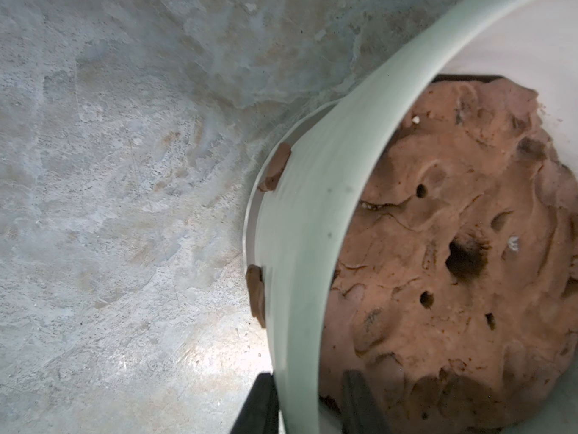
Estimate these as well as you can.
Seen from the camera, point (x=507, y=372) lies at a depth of 13 centimeters.
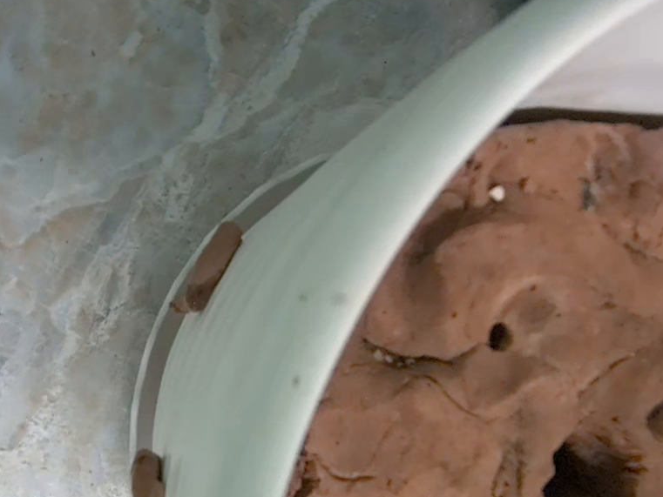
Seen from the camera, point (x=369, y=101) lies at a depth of 26 centimeters.
